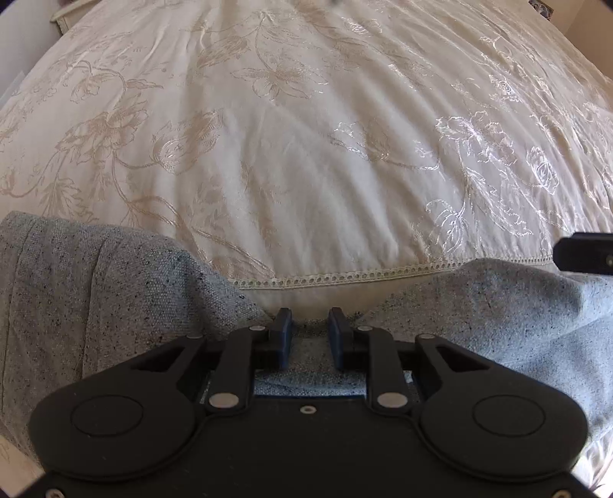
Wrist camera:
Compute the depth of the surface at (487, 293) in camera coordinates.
138 millimeters.

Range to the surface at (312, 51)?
238 millimeters.

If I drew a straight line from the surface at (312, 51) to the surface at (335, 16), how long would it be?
120 millimeters.

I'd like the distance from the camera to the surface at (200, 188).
169 millimeters.

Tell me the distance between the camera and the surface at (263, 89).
207 millimeters.

